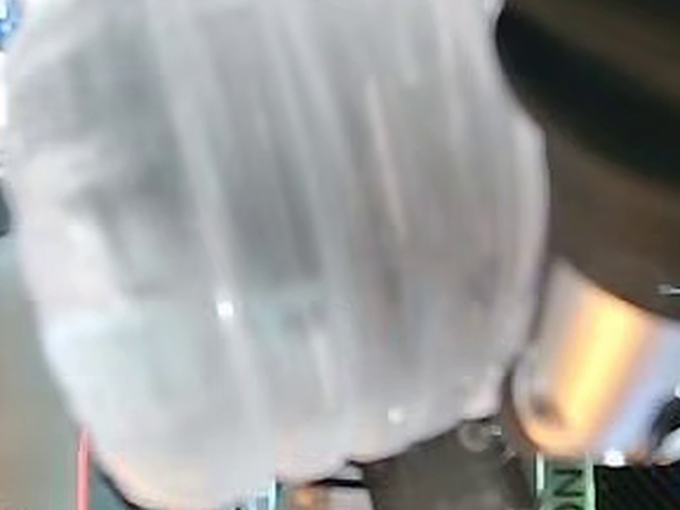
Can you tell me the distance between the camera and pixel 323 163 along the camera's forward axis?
0.363 feet

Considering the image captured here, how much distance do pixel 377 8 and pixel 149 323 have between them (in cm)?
5.9

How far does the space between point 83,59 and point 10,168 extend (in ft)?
0.063

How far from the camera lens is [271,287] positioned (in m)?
0.111

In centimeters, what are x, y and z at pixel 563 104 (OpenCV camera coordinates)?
(2.2, -1.4, 7.2)

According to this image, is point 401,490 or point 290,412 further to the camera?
point 401,490

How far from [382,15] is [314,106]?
1.9cm

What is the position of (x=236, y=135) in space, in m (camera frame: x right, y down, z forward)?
(-0.015, -0.017, 0.109)

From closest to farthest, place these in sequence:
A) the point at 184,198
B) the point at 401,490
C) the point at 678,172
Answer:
1. the point at 678,172
2. the point at 184,198
3. the point at 401,490

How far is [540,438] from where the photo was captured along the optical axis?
0.122 m

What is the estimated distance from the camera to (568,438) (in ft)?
0.381

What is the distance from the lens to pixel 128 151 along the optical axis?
0.109 m

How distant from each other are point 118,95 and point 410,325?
0.181 ft

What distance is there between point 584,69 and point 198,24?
64mm

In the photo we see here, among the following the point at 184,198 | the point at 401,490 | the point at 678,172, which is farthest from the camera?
the point at 401,490

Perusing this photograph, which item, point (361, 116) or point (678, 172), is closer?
point (678, 172)

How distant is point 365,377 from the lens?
11.9 cm

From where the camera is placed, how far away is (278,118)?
0.360 feet

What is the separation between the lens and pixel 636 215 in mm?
75

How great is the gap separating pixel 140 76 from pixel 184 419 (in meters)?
0.053

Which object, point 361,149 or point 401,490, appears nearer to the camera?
point 361,149

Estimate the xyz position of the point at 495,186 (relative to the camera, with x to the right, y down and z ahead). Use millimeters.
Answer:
(24, -10, 114)

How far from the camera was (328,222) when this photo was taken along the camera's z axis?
0.365ft
